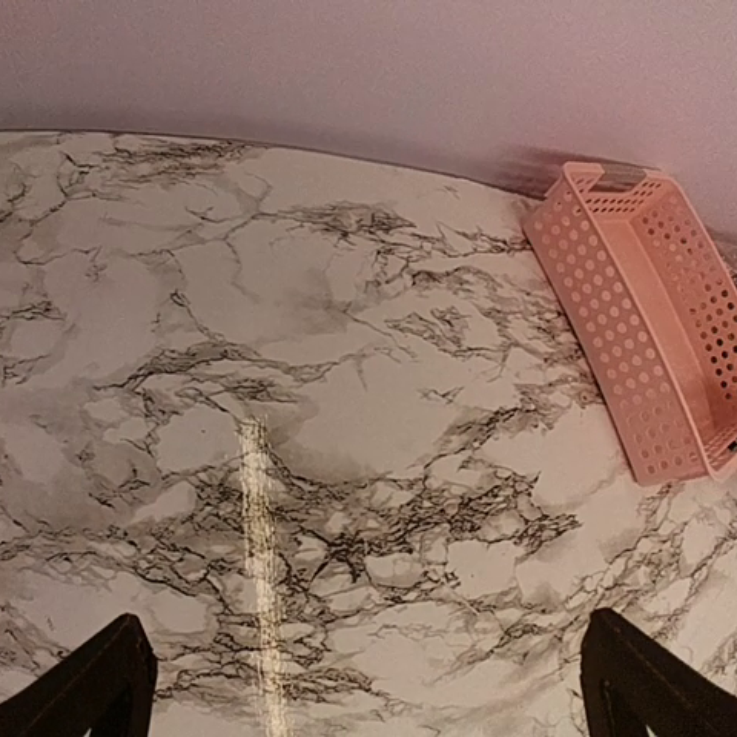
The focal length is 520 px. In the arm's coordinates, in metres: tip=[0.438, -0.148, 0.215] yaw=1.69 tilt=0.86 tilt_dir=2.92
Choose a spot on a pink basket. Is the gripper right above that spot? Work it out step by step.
Pink basket: pixel (674, 384)
Spot straight below the gripper: (238, 595)
Gap right in the picture ≈ 0.319 m
Gap up in the picture ≈ 0.139 m
Picture right, in the arm's axes = (cos(yaw), sin(yaw)) = (cos(1.69), sin(1.69)) = (-0.119, 0.993)
Picture up, in the arm's axes = (-sin(yaw), cos(yaw)) = (-0.993, -0.119)
Move = gap right × picture right + gap up × picture up = 0.319 × (-0.119, 0.993) + 0.139 × (-0.993, -0.119) = (-0.176, 0.300) m
Target = tip + move = (0.438, -0.148) + (-0.176, 0.300) = (0.262, 0.152) m
Distance to move = √((-0.176)² + 0.300²) = 0.348 m
Lined up (within 0.02 m)? 0.348 ≥ 0.02, so no
